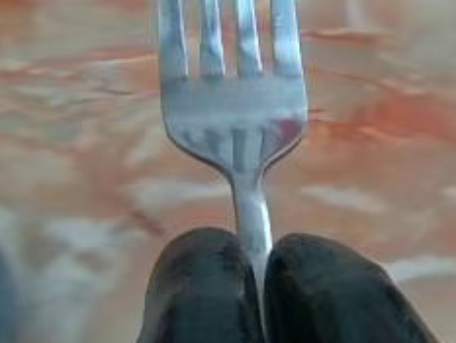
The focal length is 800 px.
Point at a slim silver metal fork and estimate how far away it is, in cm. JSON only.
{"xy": [239, 116], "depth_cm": 12.4}
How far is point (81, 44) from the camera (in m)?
0.275
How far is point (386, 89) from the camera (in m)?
0.245
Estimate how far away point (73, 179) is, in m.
0.222
